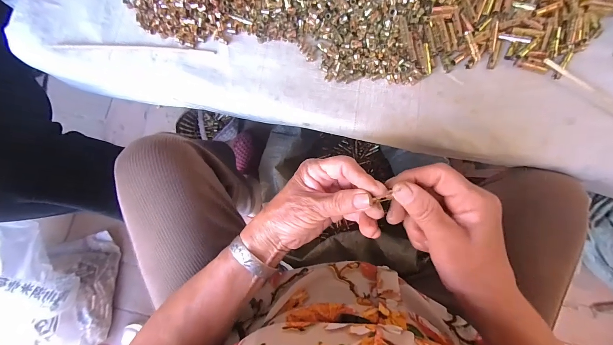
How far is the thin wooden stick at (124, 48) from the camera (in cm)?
38.8
